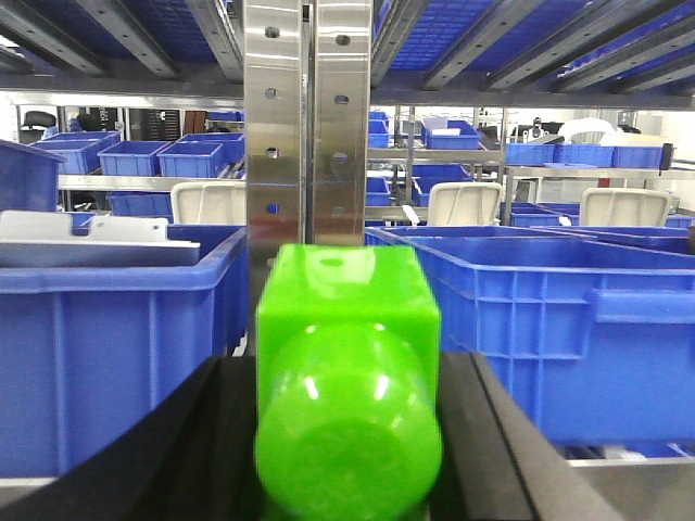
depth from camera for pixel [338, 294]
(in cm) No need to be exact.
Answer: 9 centimeters
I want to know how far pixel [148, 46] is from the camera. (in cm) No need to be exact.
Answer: 88 centimeters
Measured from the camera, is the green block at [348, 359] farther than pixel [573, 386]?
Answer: no
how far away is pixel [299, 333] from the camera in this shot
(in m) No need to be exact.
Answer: 0.08 meters
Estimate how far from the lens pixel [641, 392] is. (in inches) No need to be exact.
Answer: 18 inches
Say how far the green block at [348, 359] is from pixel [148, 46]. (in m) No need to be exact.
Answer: 0.91 meters
